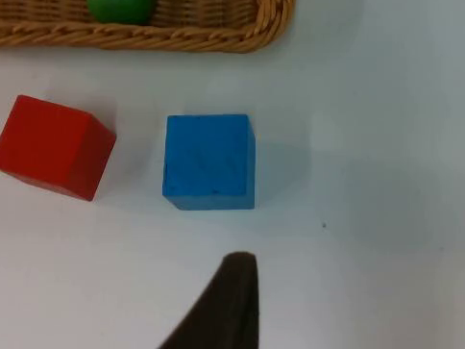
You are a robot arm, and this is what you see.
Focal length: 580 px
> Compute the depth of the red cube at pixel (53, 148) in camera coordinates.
Roughly 14 inches from the viewpoint.
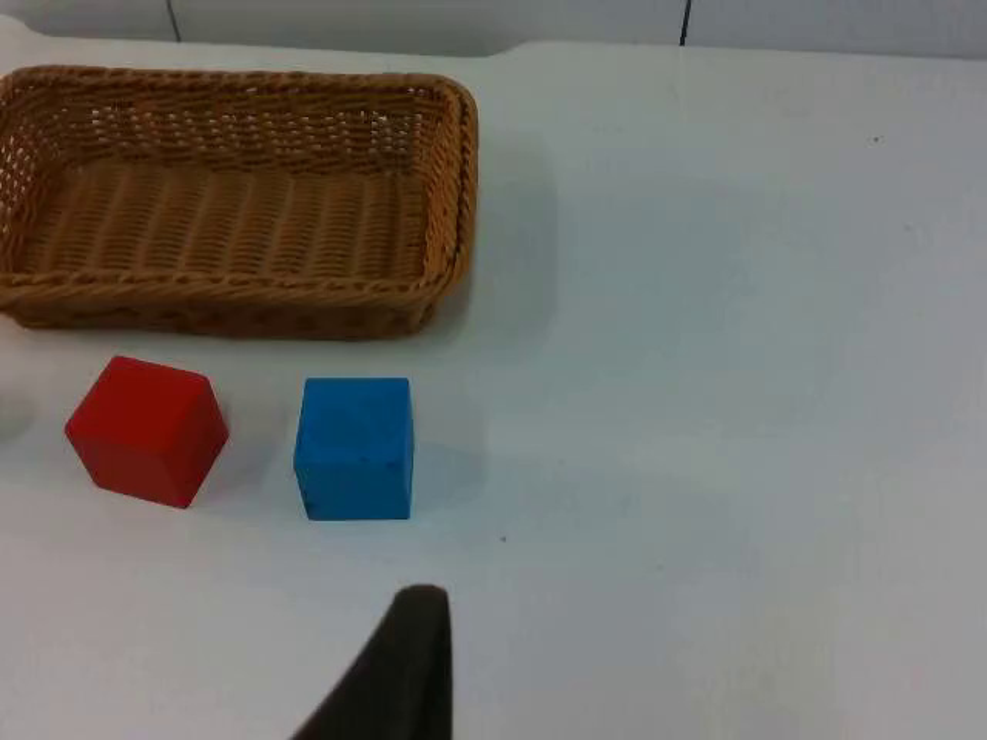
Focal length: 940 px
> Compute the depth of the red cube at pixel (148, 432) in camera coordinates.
Roughly 17 inches from the viewpoint.
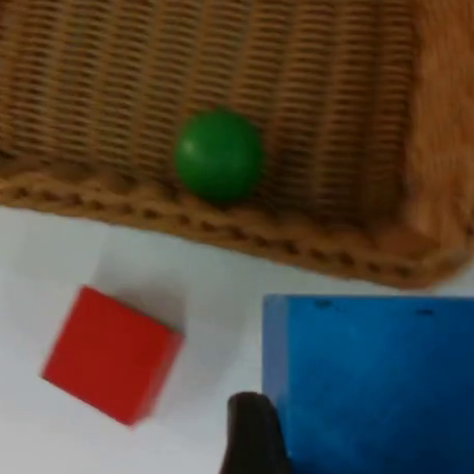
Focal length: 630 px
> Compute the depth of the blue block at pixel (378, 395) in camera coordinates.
Roughly 4 inches from the viewpoint.
